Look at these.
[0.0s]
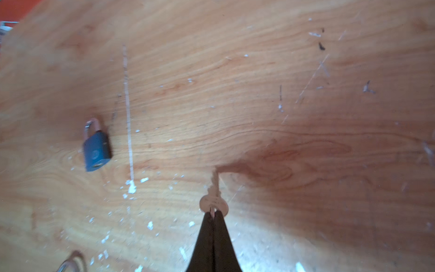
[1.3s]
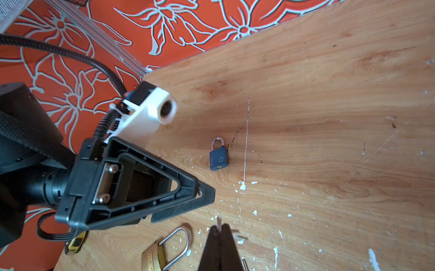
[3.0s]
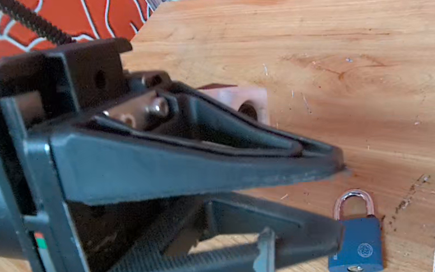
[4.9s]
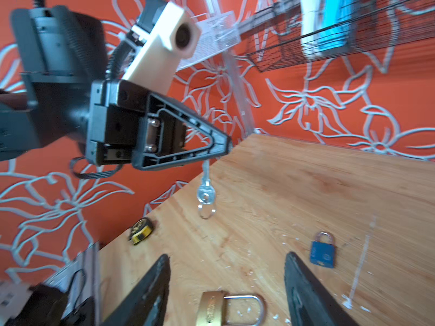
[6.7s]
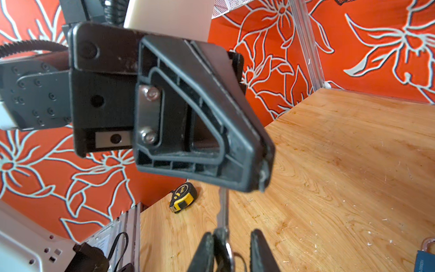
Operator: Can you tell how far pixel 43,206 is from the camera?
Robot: approximately 24.8 in
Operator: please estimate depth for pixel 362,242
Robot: approximately 12.4 in
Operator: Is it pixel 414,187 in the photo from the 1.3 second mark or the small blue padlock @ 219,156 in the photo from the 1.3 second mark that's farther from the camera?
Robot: the small blue padlock @ 219,156 in the photo from the 1.3 second mark
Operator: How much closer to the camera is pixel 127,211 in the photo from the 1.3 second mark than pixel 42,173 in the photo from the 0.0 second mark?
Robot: 5.3 in
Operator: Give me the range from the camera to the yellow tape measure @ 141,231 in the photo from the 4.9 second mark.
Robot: approximately 21.4 in
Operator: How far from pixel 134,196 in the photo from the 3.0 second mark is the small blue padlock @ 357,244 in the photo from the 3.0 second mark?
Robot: approximately 7.7 in
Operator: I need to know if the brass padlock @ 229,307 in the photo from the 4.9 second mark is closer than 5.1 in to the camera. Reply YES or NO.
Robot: NO
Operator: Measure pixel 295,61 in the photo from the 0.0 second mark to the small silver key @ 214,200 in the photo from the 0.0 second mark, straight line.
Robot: approximately 4.8 in
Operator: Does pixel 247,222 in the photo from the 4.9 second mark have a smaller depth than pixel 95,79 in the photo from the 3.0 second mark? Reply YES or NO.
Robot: NO
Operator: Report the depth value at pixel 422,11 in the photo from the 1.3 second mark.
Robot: approximately 9.7 in
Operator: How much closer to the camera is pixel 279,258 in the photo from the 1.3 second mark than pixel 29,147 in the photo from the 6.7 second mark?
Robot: 13.9 in
